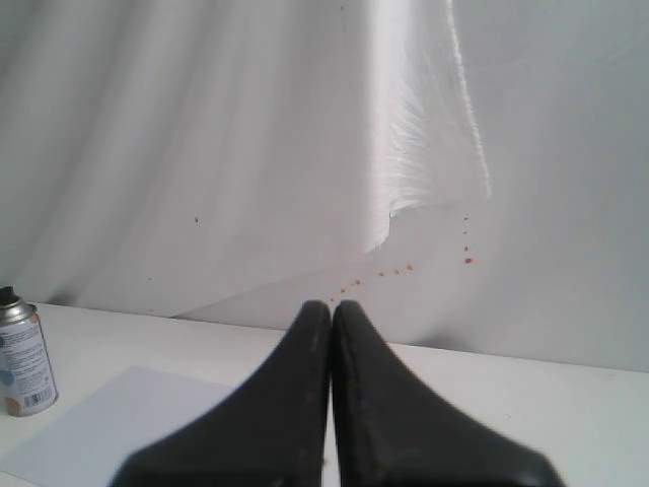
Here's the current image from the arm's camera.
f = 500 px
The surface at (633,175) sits 598 millimetres from the camera.
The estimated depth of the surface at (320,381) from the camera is 81 millimetres.
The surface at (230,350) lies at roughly 765 millimetres from the camera.
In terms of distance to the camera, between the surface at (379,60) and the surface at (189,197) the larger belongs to the surface at (189,197).
